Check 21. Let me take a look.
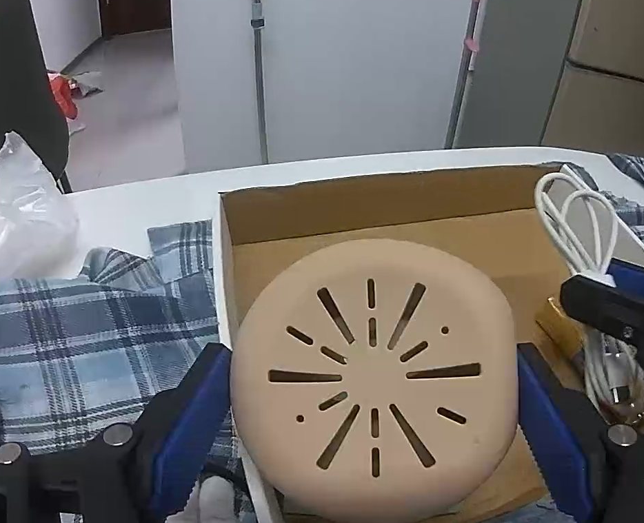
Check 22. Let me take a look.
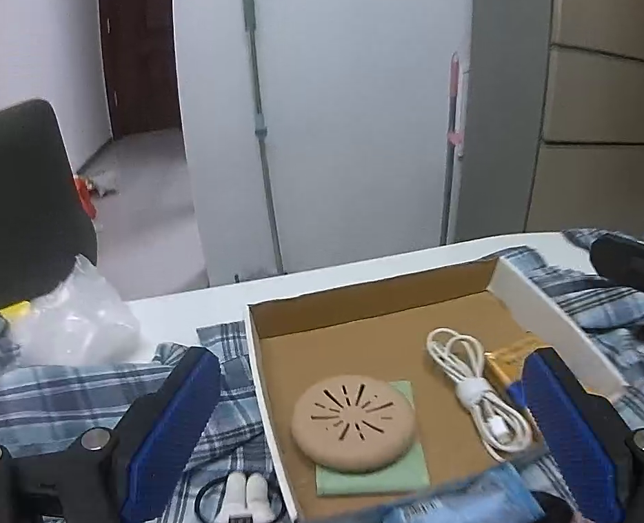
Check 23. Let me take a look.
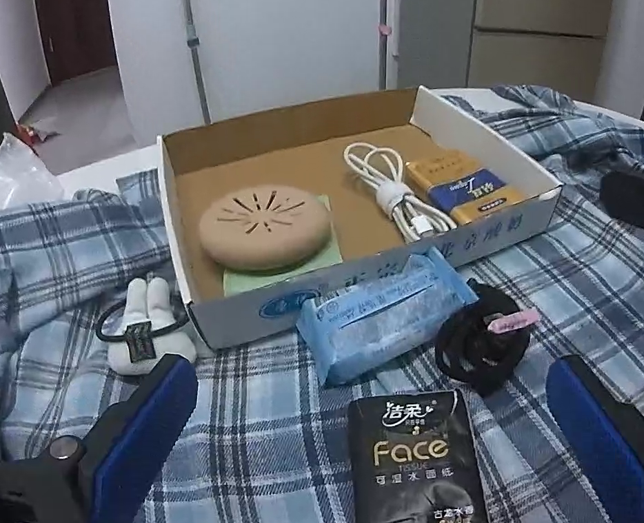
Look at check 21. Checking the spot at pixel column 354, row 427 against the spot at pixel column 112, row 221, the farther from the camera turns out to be the spot at pixel column 112, row 221.
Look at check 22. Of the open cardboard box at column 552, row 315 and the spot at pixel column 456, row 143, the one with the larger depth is the spot at pixel column 456, row 143.
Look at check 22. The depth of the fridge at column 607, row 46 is 78.1 cm.
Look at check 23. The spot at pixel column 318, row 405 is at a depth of 18.9 cm.
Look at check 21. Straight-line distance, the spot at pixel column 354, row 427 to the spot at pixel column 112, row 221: 24.7 cm.
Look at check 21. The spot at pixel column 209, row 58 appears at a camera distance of 111.2 cm.
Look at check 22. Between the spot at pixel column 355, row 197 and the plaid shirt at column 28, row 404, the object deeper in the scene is the spot at pixel column 355, row 197.
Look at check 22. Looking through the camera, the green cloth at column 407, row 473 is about 23.8 cm away.
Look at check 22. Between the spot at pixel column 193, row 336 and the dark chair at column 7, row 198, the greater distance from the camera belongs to the dark chair at column 7, row 198.
